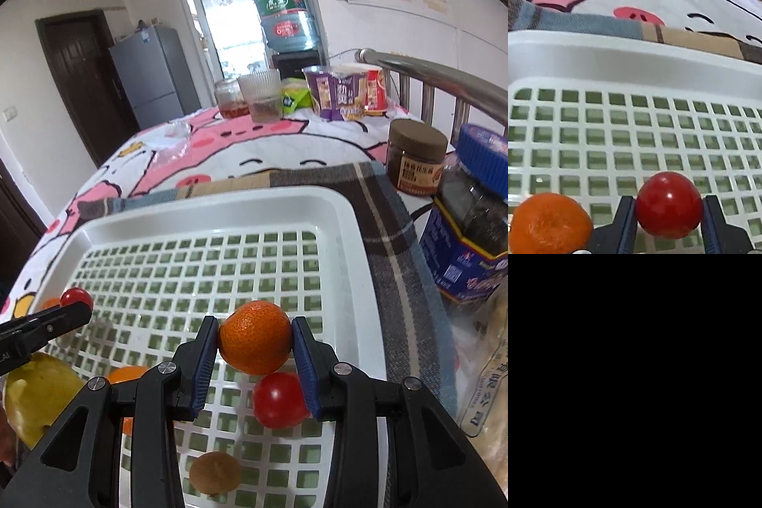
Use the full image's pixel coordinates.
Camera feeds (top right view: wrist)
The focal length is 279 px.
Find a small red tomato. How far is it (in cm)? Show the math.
Location: (668, 199)
Endpoints: (669, 171), (669, 238)
Size in pixels = 238 - 171 = 67 px
True size ≈ 2.8 cm
Distance = focal length · true size / size in pixels = 279 · 2.8 / 67 = 11.7 cm
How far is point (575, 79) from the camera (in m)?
0.179
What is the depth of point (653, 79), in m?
0.198
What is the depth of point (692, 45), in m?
0.271
